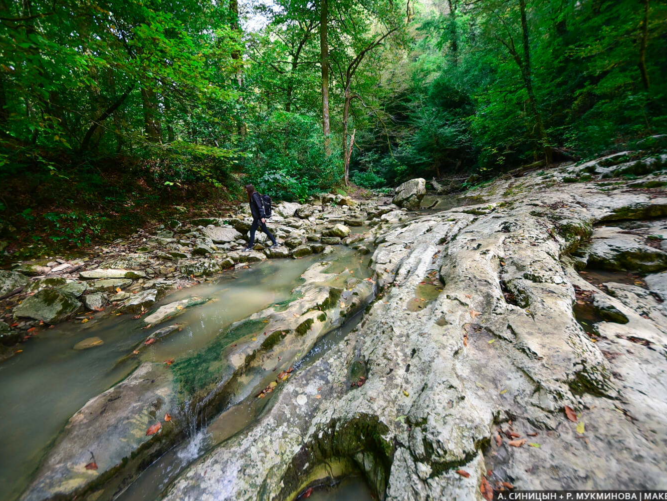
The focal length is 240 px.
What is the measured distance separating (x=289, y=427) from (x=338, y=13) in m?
16.8

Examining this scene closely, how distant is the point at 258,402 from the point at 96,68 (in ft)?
24.5

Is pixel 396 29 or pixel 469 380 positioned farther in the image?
pixel 396 29

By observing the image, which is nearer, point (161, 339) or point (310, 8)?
point (161, 339)

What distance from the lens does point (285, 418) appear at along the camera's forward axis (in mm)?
1976

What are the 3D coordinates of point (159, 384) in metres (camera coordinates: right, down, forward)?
(-1.63, 1.26, 2.31)

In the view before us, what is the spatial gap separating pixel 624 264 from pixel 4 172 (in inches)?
435

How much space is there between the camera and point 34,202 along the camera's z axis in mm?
5424

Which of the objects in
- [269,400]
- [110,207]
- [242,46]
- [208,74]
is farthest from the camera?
[242,46]

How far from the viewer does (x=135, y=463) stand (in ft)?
6.00

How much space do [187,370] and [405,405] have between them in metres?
2.14

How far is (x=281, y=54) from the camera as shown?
38.1 feet

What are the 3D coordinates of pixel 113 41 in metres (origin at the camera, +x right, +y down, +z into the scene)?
(-3.64, -3.46, 4.08)

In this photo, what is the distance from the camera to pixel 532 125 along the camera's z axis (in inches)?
348

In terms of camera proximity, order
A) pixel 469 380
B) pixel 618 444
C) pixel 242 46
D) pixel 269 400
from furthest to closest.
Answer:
pixel 242 46 > pixel 269 400 > pixel 469 380 > pixel 618 444

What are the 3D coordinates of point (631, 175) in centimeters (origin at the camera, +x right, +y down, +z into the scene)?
(654, -165, 518)

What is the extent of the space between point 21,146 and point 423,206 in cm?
1166

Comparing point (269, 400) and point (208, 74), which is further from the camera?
point (208, 74)

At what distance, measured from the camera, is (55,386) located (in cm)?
249

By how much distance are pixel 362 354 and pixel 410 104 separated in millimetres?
16682

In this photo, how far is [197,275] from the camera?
504 cm

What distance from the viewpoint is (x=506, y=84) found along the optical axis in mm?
9322

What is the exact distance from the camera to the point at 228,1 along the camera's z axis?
10633 mm
